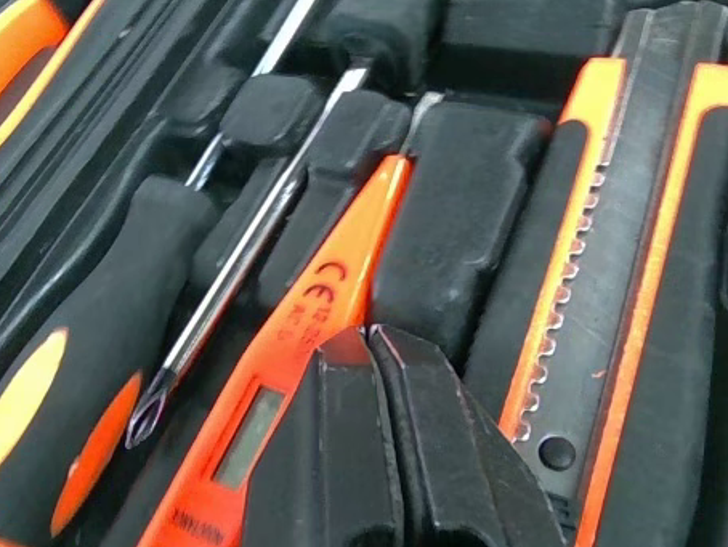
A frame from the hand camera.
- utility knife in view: Yep.
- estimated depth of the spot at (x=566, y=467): 9 centimetres.
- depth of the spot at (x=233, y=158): 14 centimetres.
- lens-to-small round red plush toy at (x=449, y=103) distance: No small round red plush toy visible.
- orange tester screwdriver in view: Yep.
